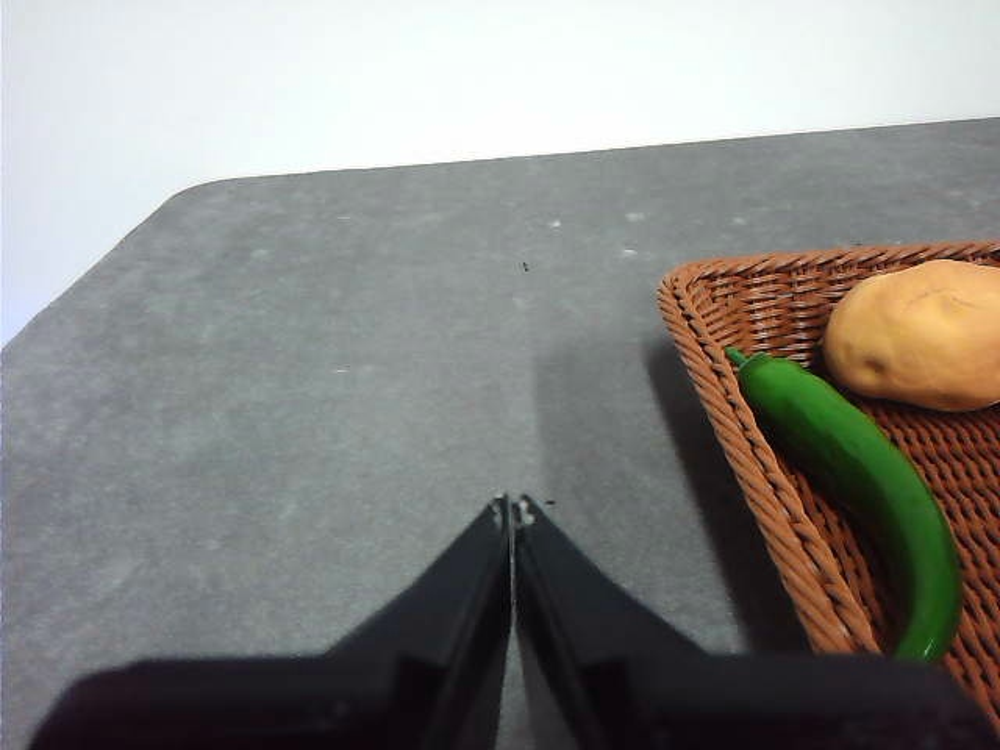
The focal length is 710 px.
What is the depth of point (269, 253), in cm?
56.4
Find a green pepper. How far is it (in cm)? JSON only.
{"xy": [828, 436], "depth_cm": 25.8}
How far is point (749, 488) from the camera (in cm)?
22.7
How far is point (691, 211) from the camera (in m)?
0.576
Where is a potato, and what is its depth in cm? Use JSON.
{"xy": [911, 336], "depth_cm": 28.7}
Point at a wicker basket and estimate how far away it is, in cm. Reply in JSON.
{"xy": [758, 303], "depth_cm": 34.9}
